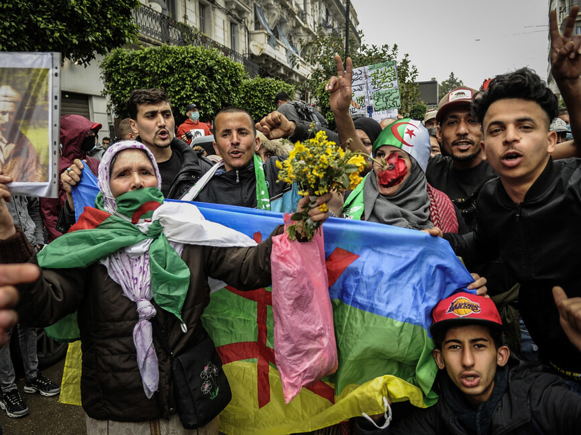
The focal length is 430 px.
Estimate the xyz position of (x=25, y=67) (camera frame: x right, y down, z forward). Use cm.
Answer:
(-109, -62, 177)

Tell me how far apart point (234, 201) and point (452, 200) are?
1514 millimetres

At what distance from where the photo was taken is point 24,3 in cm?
537

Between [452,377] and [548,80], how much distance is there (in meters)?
74.3

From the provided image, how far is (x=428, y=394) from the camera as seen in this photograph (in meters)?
2.02

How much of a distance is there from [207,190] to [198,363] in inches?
55.3

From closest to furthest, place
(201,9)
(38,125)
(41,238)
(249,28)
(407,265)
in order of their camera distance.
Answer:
(38,125), (407,265), (41,238), (201,9), (249,28)

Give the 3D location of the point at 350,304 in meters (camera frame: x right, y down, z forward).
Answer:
(0.31, 0.46, 2.23)

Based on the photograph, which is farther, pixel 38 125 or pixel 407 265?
pixel 407 265

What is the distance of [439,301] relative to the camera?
6.82 ft

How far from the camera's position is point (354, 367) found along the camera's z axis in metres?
2.12

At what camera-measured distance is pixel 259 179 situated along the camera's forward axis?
2.92 metres

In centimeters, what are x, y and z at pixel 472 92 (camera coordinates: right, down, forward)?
(130, -89, 303)

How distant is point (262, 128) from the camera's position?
346cm

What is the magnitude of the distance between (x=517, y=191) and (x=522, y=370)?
2.69 ft

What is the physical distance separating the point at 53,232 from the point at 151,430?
9.18 ft

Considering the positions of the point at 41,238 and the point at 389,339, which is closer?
the point at 389,339

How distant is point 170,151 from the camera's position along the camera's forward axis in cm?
371

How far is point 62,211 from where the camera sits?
2.90 meters

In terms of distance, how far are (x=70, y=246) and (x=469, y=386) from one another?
1.86 m

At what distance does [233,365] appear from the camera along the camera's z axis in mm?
2407

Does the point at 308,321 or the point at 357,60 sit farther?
the point at 357,60

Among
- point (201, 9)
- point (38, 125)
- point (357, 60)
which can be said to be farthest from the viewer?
point (201, 9)
